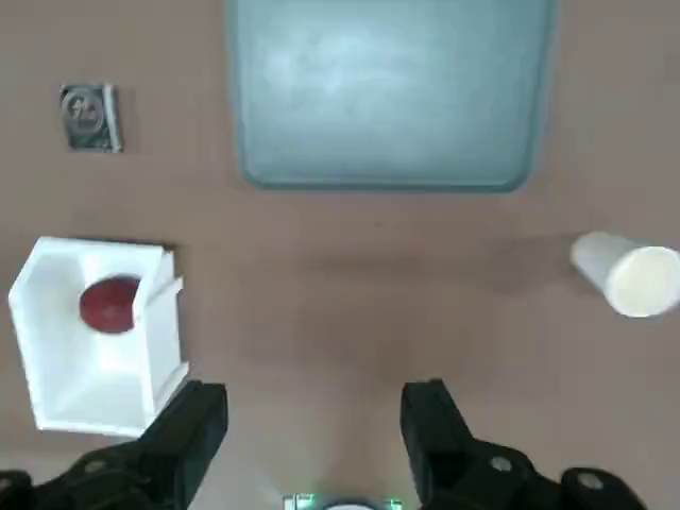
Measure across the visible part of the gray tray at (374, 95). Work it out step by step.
Actual size ≈ 35.8 cm
Opposite edges: (233, 96), (544, 96)
Size in the image = 544 − 233 = 311 px
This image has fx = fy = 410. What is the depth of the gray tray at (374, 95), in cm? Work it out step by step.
Distance from the camera = focal length × actual size ÷ size in the image = 410 × 35.8 ÷ 311 = 47.2 cm
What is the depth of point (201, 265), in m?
0.553
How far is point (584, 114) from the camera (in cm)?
46.9
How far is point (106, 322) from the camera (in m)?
0.506
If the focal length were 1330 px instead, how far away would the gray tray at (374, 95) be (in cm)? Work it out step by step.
Distance from the camera = focal length × actual size ÷ size in the image = 1330 × 35.8 ÷ 311 = 153.1 cm
